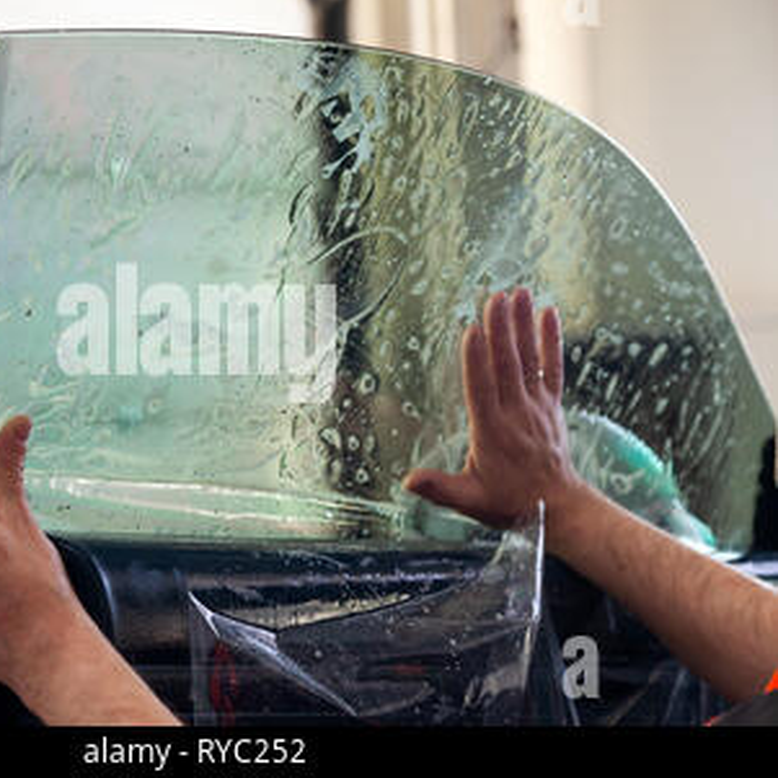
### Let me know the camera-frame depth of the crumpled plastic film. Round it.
About 1.3 m

